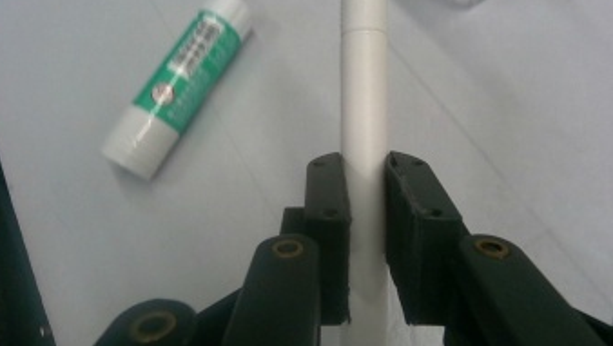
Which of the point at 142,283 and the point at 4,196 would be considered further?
the point at 4,196

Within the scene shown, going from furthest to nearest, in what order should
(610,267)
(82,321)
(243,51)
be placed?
(243,51), (82,321), (610,267)

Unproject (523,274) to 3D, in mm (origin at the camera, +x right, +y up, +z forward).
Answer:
(35, -16, 62)

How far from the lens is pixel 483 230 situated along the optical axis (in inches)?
6.22

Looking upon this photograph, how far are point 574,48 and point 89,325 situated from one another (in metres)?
0.253

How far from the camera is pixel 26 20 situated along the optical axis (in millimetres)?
242

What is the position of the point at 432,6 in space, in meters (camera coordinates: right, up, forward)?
(0.065, 0.086, 0.197)

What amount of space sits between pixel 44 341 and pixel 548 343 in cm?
20.4

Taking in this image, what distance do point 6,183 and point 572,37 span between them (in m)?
0.292

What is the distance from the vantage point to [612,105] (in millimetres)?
166

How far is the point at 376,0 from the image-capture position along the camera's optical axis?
0.092 metres

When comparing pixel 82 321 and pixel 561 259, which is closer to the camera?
pixel 561 259

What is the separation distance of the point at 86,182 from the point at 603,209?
23.3cm

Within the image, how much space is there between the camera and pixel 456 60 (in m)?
0.185

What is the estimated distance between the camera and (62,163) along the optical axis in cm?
20.5

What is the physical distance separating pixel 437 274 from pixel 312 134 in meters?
0.120

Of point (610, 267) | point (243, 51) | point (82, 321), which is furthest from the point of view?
point (243, 51)

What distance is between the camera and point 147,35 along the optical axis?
0.222 meters

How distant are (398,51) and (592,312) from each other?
13.8 centimetres

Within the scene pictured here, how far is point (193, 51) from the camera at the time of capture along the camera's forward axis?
7.16 inches

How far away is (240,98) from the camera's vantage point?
19.8 cm

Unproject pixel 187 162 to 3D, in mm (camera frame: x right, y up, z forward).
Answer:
(-57, 5, 192)
